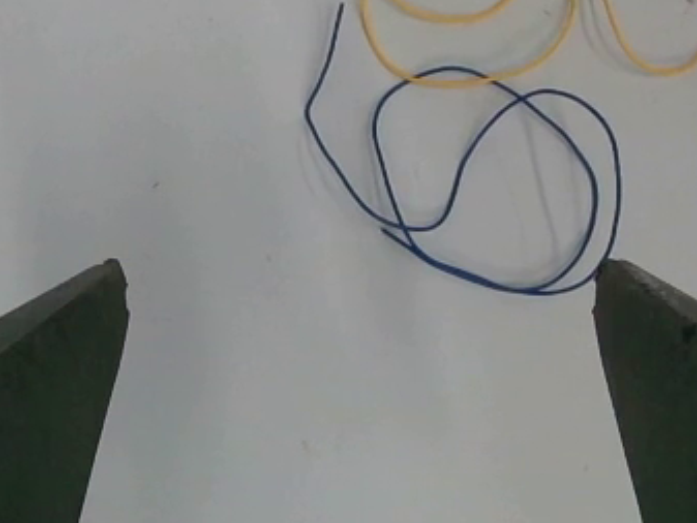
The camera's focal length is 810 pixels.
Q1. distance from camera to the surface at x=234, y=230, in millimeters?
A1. I'd estimate 340 mm.

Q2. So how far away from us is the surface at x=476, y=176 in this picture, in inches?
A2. Estimated at 13.8 in.

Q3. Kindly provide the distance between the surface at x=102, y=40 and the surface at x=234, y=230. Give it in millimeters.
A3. About 99 mm apart.

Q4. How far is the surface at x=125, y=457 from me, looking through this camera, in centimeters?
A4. The depth is 33.3 cm.

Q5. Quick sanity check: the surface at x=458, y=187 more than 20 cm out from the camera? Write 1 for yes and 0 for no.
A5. 1

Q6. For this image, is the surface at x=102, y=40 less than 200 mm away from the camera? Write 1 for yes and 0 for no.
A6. 0

